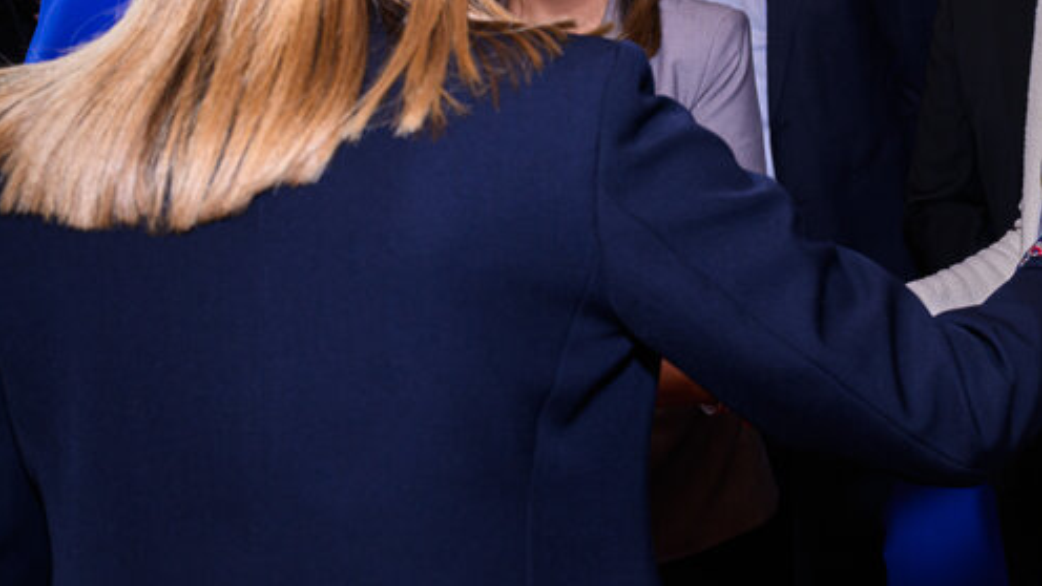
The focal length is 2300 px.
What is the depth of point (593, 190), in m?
1.567
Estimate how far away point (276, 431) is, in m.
1.562
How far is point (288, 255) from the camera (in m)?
1.564
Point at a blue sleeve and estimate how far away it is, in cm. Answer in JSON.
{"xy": [822, 311], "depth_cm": 161.5}
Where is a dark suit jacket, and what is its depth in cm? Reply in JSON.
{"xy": [847, 28], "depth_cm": 276.6}
